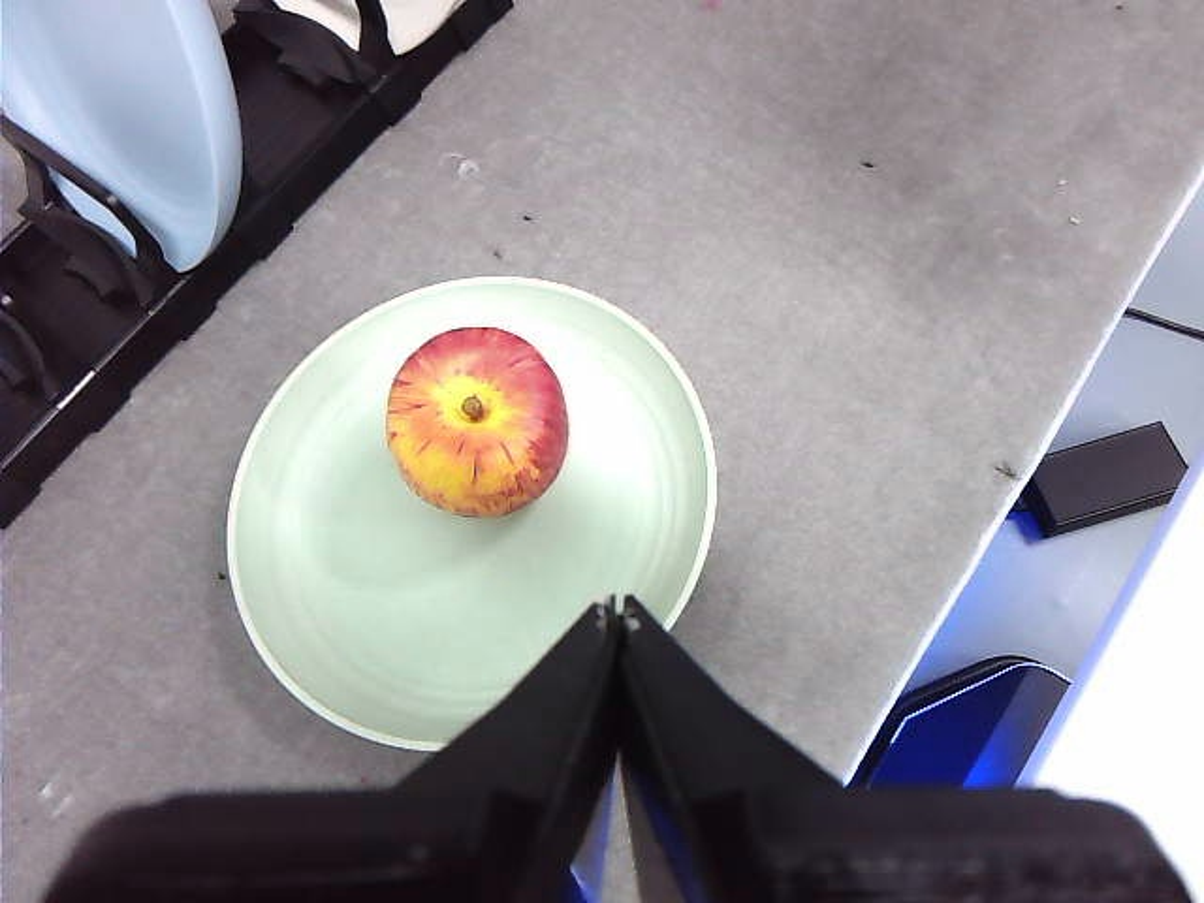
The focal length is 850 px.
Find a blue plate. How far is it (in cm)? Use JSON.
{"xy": [123, 113], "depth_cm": 39.1}
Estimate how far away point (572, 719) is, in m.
0.092
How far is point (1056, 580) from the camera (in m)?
1.093
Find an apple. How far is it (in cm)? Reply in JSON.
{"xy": [475, 422], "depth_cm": 31.0}
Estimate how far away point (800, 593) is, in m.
0.335
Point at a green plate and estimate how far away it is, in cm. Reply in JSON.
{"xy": [414, 612], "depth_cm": 34.7}
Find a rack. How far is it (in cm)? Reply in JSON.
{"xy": [140, 249], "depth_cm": 38.9}
